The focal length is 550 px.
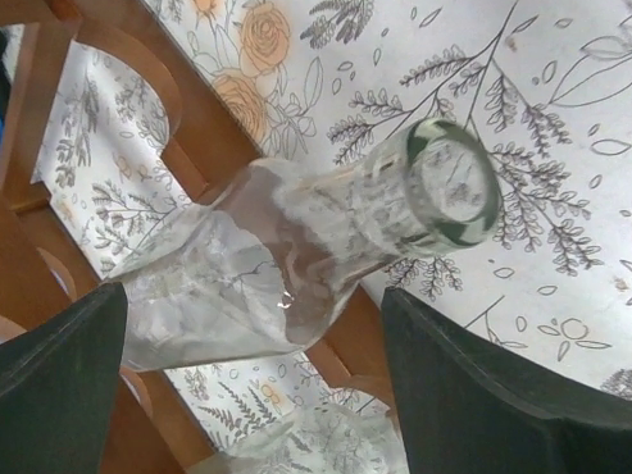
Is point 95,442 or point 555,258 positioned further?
point 555,258

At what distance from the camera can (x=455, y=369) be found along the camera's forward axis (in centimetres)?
9.6

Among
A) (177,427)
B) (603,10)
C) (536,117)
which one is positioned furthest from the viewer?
(177,427)

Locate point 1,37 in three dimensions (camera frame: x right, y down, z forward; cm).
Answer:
(-21.2, -13.5, 34.9)

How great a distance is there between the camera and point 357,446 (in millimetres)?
292

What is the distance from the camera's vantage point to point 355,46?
0.21 metres

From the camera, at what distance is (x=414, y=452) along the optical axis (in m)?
0.12

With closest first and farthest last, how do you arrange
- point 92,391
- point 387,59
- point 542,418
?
1. point 542,418
2. point 92,391
3. point 387,59

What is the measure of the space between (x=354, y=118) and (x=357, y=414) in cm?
15.1

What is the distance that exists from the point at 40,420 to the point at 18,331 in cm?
8.1

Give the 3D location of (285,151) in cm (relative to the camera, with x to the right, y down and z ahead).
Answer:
(-1.5, -3.8, 24.7)

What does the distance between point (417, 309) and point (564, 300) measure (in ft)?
0.32

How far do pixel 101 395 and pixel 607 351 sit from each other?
0.538 ft

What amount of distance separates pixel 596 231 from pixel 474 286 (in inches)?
1.90

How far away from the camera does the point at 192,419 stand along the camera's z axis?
1.270ft

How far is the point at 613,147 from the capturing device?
0.562 ft

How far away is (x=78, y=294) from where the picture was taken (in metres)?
0.39

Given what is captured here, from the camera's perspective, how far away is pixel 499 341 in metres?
0.22

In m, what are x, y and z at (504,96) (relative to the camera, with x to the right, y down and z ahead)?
(0.060, -0.046, 0.183)

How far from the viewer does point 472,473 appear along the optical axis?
90 mm

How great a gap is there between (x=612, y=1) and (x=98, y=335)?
16.1 cm

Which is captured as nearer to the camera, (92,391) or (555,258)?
(92,391)

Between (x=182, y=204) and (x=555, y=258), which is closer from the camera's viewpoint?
(x=555, y=258)
